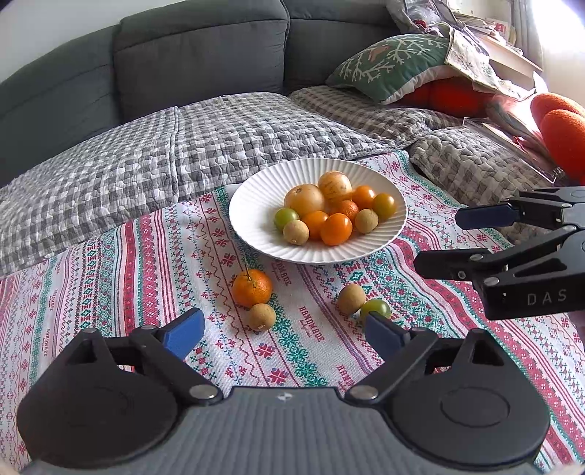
**Question:** How far from the camera would you say pixel (284, 256) is?
**Answer:** about 25.9cm

**Question:** i need the depth for pixel (347, 352)
**Answer:** about 22.1cm

**Question:** How far does pixel (233, 381) lie from the point of view of this shot?
**Answer:** about 20.1cm

